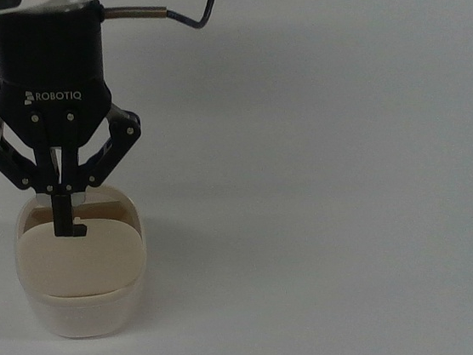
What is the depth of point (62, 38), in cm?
49.4
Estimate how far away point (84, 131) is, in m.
0.55
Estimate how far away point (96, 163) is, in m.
0.56
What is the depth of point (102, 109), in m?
0.54
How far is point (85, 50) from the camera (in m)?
0.51
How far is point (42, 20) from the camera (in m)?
0.49
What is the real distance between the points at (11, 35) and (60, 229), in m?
0.16
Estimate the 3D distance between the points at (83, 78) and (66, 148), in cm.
5.8
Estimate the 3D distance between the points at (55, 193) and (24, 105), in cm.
7.4
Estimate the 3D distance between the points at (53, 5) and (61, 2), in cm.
0.6
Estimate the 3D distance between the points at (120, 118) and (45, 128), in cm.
5.5
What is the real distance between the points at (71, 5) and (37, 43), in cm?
3.4
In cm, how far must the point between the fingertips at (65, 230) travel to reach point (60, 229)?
0.7
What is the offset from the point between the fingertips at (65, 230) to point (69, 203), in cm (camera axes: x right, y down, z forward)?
0.6, -2.1, -2.4
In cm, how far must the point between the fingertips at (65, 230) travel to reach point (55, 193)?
3.7
